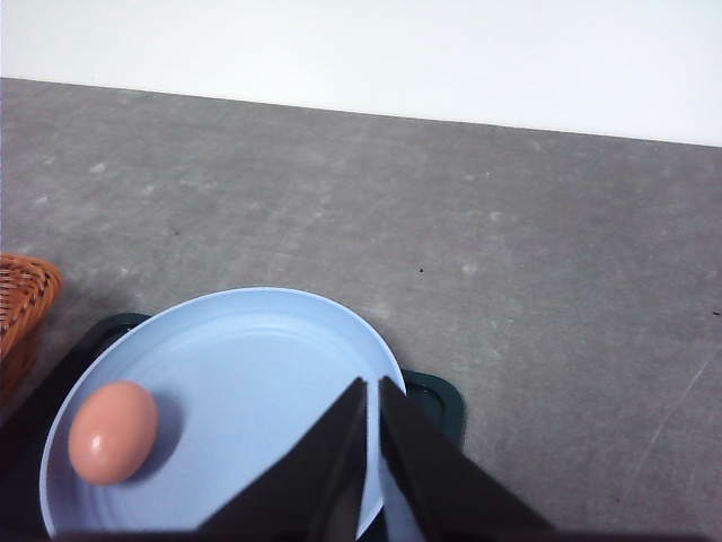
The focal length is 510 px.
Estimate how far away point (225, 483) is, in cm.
28.2
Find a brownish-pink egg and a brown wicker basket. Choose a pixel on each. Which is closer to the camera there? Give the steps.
Brownish-pink egg: at (114, 428), depth: about 26.7 cm
Brown wicker basket: at (31, 281), depth: about 33.3 cm
Depths: 26.7 < 33.3
Closer: brownish-pink egg
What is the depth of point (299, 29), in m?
0.613
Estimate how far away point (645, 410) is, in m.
0.323
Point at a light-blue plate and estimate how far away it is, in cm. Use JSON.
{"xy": [244, 366], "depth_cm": 33.7}
